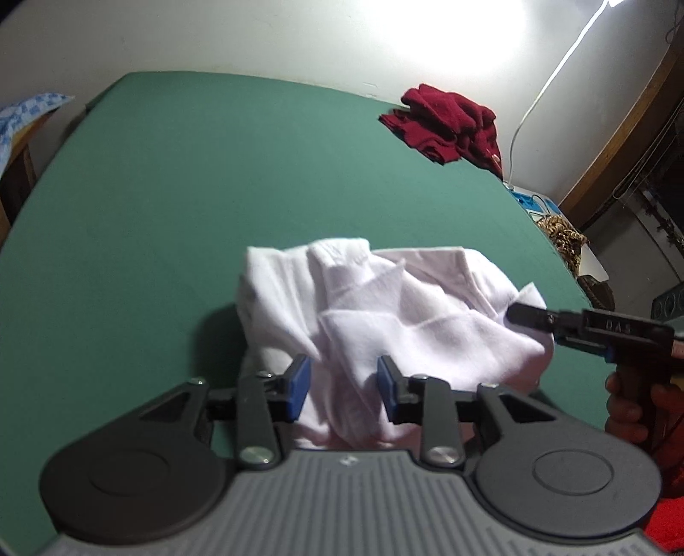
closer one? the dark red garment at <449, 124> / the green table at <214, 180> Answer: the green table
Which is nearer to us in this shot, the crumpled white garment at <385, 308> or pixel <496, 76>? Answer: the crumpled white garment at <385, 308>
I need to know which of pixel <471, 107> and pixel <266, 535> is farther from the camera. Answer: pixel <471, 107>
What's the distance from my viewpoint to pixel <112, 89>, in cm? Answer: 35.8 centimetres
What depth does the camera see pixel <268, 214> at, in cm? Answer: 29.5 centimetres
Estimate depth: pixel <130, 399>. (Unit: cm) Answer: 15.2 centimetres
